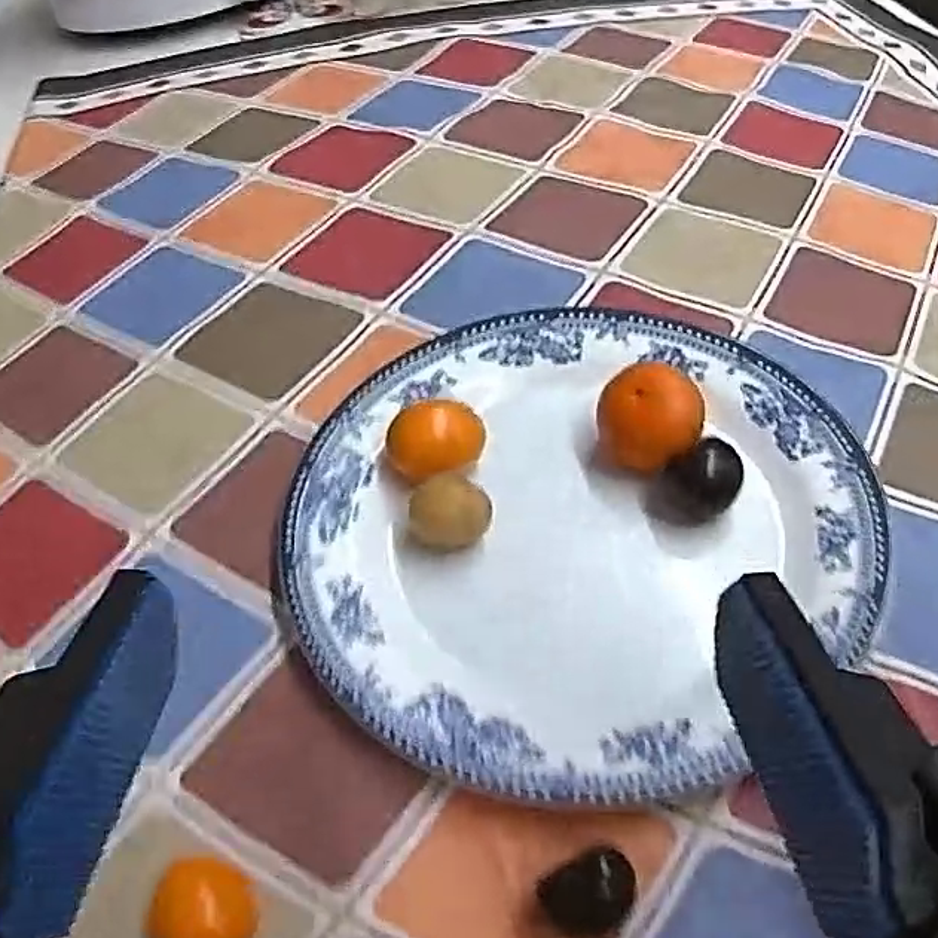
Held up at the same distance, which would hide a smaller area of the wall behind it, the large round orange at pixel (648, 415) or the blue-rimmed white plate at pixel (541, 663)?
the large round orange
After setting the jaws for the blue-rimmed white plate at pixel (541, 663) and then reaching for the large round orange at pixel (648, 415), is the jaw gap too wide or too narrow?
too wide
